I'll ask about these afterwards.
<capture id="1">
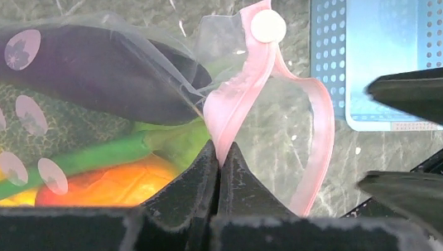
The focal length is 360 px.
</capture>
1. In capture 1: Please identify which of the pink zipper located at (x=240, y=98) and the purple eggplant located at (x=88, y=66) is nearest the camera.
the pink zipper
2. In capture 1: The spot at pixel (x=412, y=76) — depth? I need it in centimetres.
14.7 centimetres
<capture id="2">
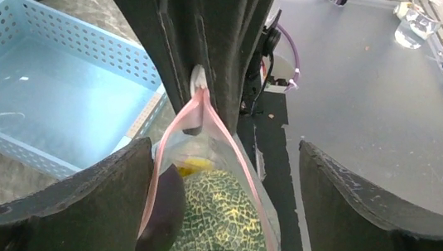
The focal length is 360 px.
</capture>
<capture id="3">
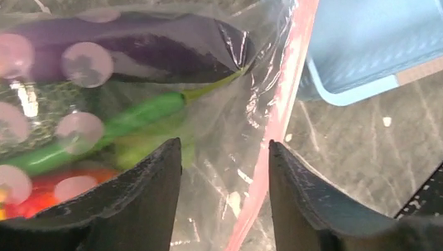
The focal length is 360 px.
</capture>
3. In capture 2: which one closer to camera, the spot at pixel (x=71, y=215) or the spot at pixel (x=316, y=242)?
the spot at pixel (x=71, y=215)
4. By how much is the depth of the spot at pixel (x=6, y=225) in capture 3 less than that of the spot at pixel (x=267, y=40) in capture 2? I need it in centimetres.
49.7 centimetres
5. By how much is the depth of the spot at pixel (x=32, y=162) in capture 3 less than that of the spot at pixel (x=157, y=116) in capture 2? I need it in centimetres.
35.1 centimetres
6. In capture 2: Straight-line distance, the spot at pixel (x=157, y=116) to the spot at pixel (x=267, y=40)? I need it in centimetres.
20.7 centimetres
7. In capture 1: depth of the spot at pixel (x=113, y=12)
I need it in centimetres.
37.2 centimetres
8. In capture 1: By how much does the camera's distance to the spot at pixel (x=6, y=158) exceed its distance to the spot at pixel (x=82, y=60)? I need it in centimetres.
6.0 centimetres
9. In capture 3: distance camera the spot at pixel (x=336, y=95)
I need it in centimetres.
27.0 centimetres
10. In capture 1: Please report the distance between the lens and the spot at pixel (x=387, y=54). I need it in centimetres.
49.9 centimetres
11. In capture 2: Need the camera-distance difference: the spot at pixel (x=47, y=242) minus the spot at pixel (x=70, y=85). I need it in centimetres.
-50.3 centimetres
